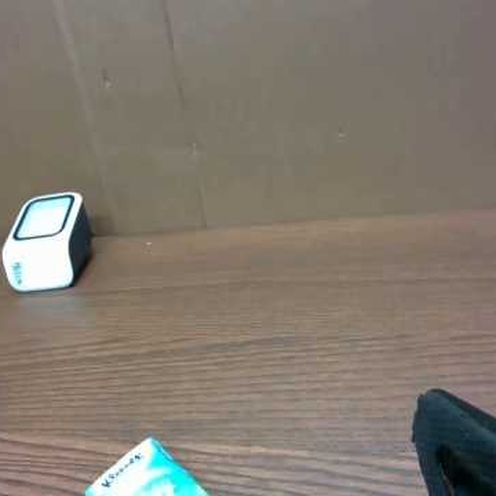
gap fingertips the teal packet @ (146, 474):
20.0 cm
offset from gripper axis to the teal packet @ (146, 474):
left 3.4 cm, then down 16.2 cm
